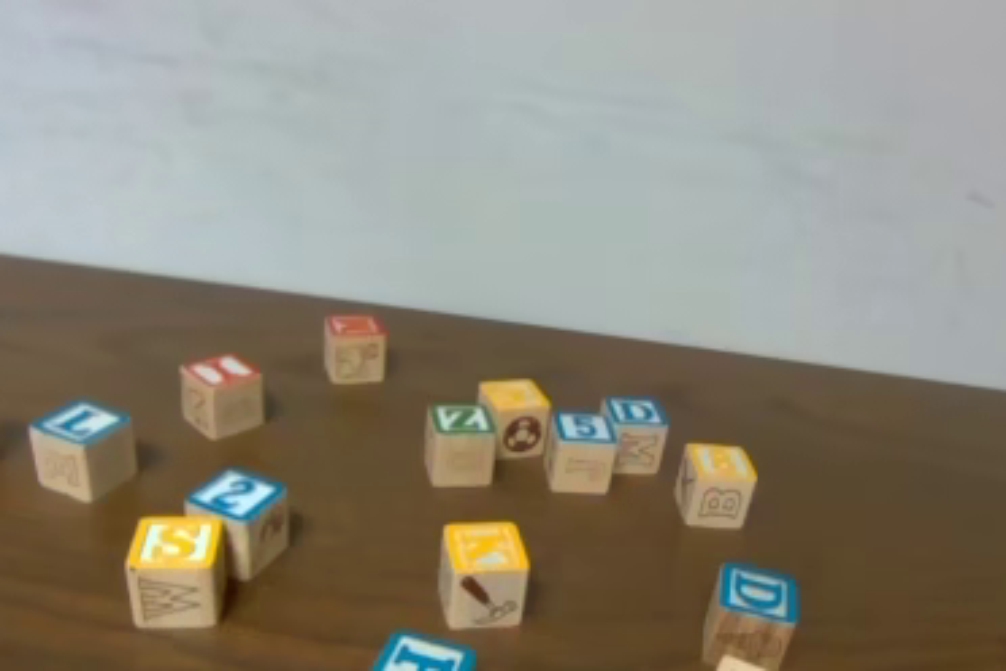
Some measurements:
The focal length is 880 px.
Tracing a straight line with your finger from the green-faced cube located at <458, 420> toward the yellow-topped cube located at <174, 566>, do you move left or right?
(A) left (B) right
A

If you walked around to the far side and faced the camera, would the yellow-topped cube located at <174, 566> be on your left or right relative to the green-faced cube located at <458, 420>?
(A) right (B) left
A

